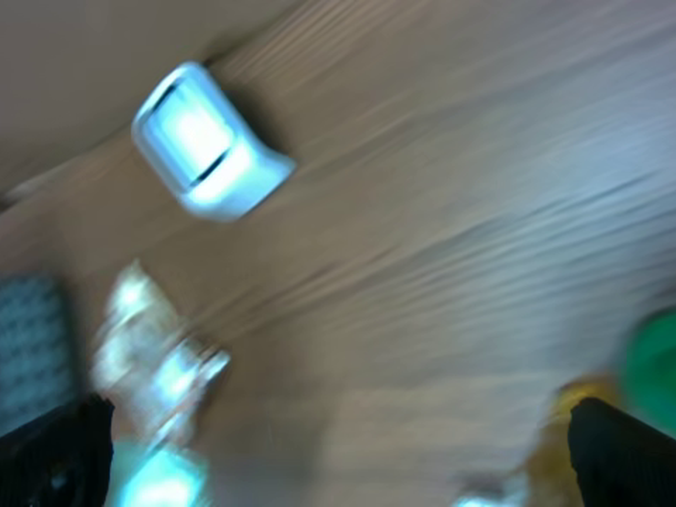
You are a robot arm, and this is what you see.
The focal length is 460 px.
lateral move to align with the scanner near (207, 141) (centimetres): 13.4 to the left
